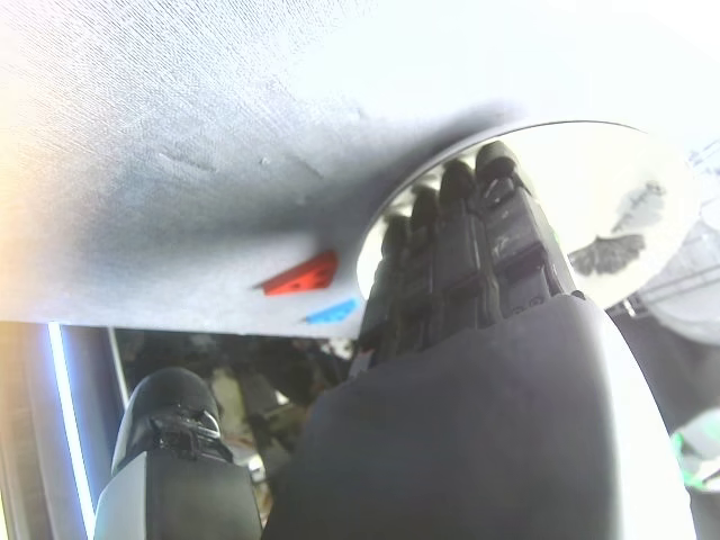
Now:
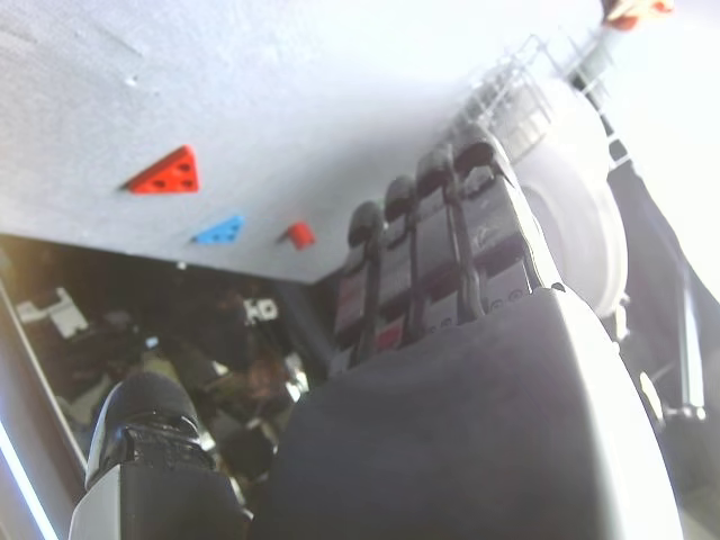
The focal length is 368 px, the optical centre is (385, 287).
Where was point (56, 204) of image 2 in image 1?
[188, 303]
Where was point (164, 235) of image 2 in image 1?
[280, 318]
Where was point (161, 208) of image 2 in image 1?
[286, 300]
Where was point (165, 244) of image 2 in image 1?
[278, 325]
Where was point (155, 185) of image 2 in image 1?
[292, 286]
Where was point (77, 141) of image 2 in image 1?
[226, 253]
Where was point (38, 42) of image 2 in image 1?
[216, 169]
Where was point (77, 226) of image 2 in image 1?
[201, 318]
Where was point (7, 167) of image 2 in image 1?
[148, 278]
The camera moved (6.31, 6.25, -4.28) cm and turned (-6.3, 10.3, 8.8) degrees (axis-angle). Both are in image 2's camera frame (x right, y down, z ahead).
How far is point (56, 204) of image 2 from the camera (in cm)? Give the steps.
Match in image 1: (188, 303)
Lens distortion: small
Corrected for the turn = (188, 303) rotated by (6.3, -10.3, -8.8) degrees = (96, 301)
Disparity in y = 301 - 204 = 97 px
Pixels from centre = 301 - 287 = 14 px
Depth = (focal length × move down - pixels from centre × move ahead) / disparity = (368 × 6.25 - 14 × (-4.28)) / 97 = (2300 - (-59.92)) / 97 = 2359.92 / 97 = 24.3 cm
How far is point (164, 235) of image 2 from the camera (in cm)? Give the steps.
Match in image 1: (280, 318)
Lens distortion: small
Corrected for the turn = (280, 318) rotated by (6.3, -10.3, -8.8) degrees = (208, 300)
Disparity in y = 300 - 235 = 65 px
Pixels from centre = 300 - 287 = 13 px
Depth = (focal length × move down - pixels from centre × move ahead) / disparity = (368 × 6.25 - 13 × (-4.28)) / 65 = (2300 - (-55.64)) / 65 = 2355.64 / 65 = 36.2 cm
